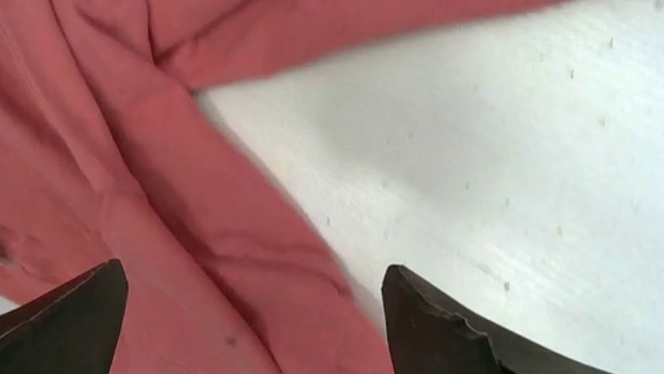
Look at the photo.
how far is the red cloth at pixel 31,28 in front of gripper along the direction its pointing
12.1 cm
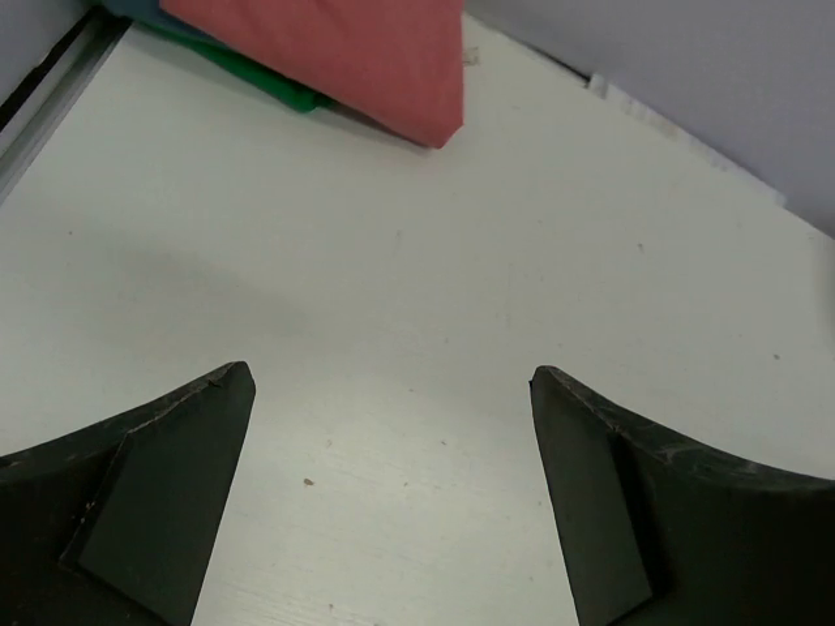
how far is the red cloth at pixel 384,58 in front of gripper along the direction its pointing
34.3 cm
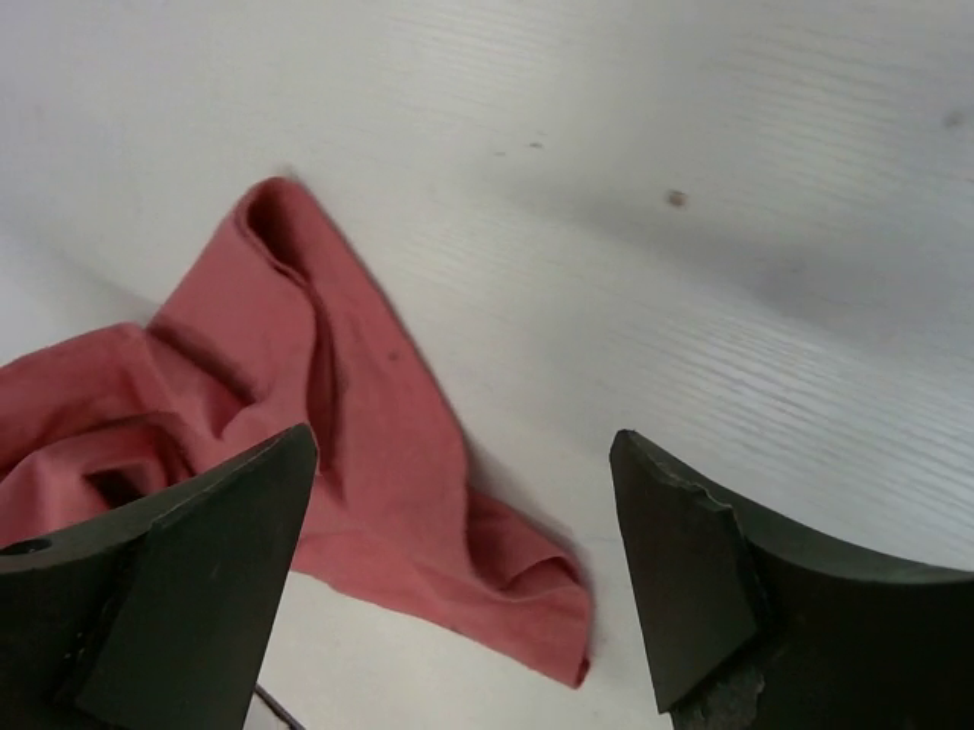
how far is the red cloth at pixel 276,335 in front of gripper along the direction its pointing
14.6 cm
